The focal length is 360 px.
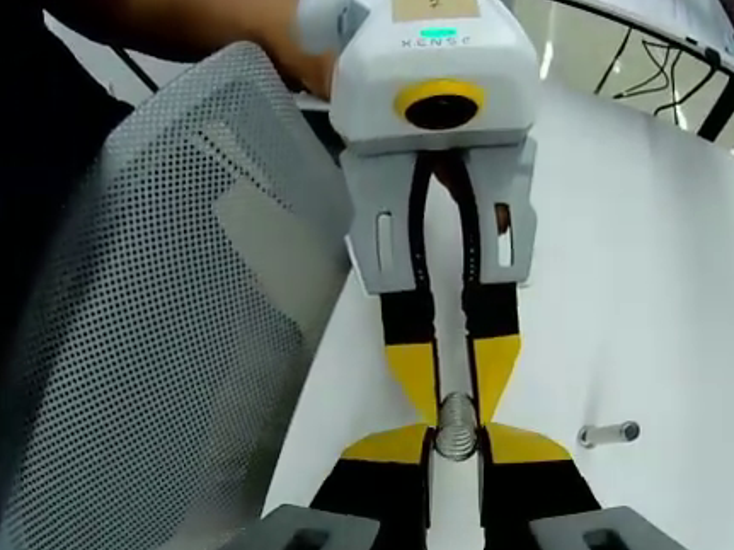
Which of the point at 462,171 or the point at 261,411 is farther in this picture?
the point at 261,411

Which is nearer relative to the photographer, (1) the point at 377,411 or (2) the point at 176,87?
(2) the point at 176,87

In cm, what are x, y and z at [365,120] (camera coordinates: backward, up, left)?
(-10.8, 4.9, 0.2)

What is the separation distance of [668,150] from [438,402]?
1.334 ft

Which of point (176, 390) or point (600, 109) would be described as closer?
point (176, 390)

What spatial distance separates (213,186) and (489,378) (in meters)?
0.181

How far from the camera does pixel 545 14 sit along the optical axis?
1.908m

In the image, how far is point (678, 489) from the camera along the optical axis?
14.9 centimetres

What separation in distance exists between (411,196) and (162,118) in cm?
14.0

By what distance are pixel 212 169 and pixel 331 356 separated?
0.474 ft

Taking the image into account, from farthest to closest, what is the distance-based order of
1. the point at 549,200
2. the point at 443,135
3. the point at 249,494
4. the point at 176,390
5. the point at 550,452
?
the point at 549,200 > the point at 249,494 > the point at 176,390 > the point at 443,135 > the point at 550,452

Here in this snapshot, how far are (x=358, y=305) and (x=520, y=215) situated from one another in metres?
0.150

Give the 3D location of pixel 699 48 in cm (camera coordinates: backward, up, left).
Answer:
(-17.6, 22.0, -29.4)

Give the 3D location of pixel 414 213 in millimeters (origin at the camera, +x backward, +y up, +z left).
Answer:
(-149, 26, -20)

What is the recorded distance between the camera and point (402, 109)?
9.7 centimetres

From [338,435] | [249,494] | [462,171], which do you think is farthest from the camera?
[249,494]

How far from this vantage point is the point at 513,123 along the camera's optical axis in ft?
0.352

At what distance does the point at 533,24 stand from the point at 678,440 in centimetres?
262.9

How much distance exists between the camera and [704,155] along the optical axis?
0.288 metres

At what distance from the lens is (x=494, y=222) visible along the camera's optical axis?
0.138m

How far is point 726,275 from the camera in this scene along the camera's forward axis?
0.708ft

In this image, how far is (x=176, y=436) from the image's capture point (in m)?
0.193

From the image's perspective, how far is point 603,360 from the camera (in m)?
0.210
